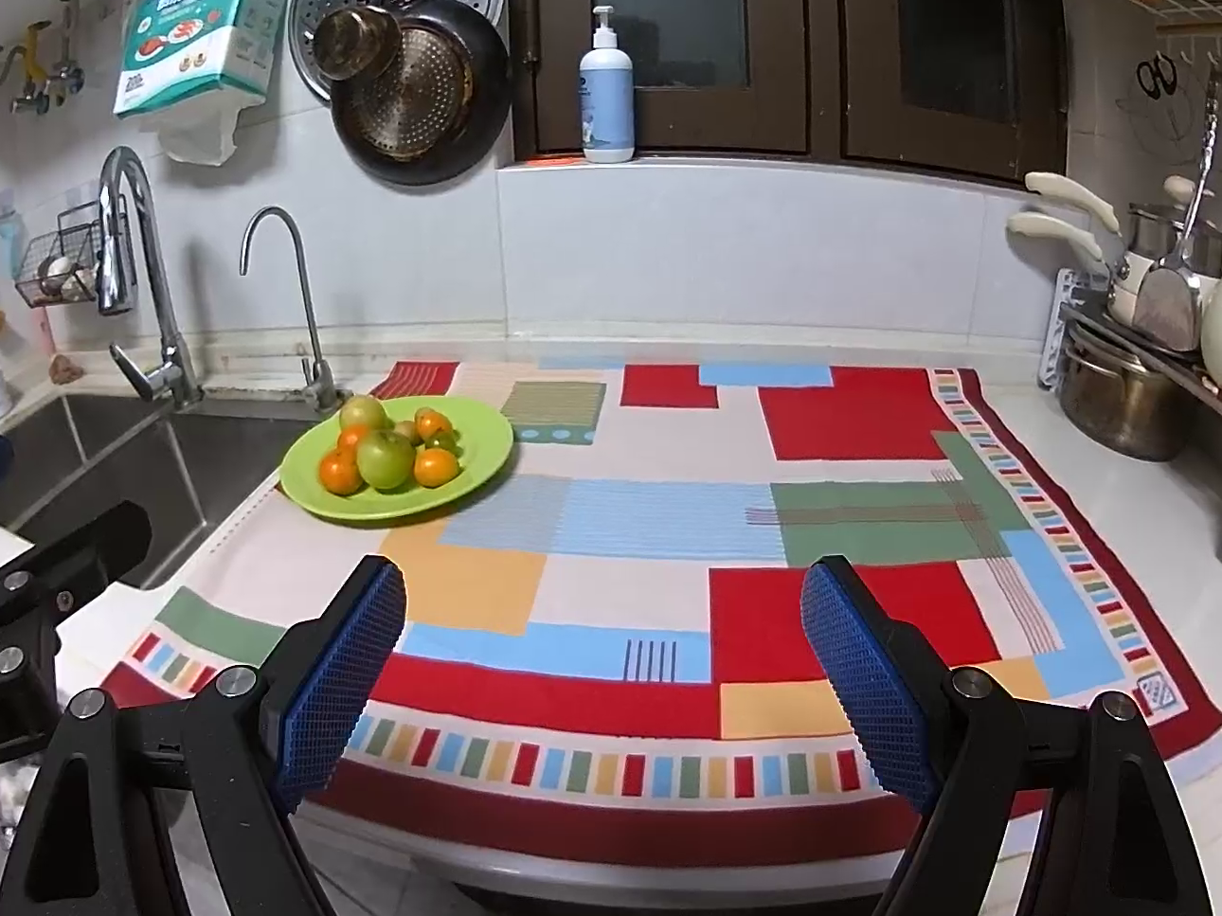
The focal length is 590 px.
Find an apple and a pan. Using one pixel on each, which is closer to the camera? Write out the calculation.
Apple: pixel (386, 457), depth ≈ 45.3 cm
Pan: pixel (418, 123), depth ≈ 57.8 cm
Depths: 45.3 < 57.8
Closer: apple
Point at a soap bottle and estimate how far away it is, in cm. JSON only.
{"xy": [607, 127], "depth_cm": 61.3}
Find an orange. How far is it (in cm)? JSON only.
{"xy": [434, 465], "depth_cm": 47.1}
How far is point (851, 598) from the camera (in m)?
0.095
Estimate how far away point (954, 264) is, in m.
0.617
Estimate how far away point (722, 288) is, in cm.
67.0
